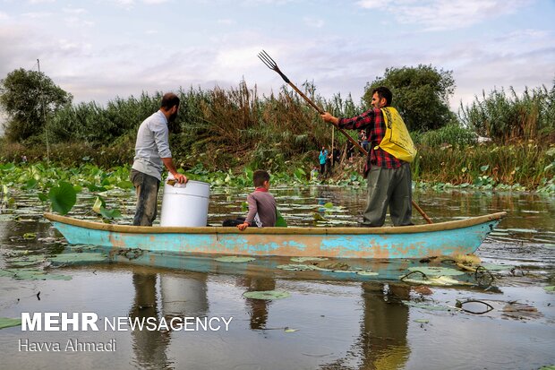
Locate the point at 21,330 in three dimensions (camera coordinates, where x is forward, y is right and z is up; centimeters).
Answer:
(350, -143, -81)

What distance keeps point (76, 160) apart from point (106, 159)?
199cm

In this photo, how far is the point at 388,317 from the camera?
12.5ft

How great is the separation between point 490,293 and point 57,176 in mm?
17140

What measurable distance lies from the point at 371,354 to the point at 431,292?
153cm

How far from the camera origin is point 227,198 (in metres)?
14.4

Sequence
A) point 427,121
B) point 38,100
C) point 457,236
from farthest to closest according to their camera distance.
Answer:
point 38,100 > point 427,121 > point 457,236

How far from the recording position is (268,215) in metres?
6.29

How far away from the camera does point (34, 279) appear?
4.93 metres

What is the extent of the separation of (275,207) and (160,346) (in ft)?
10.7

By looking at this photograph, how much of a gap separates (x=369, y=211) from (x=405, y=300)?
6.36ft

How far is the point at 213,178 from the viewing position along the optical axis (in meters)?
21.3

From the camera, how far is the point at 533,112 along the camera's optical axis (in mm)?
20047

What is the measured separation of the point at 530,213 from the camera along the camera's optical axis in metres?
10.8

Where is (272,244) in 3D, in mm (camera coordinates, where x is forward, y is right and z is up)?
(5934, -46, -557)

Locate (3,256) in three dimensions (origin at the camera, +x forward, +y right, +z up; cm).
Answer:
(598, -261, -68)

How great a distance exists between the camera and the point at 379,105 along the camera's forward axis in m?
6.27

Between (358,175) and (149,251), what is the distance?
16.2 m

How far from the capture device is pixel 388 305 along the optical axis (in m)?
4.14

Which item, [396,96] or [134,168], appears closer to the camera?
[134,168]

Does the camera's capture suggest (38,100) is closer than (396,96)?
No

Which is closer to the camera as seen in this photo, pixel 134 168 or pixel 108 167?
pixel 134 168

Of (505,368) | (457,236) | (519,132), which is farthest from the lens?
(519,132)
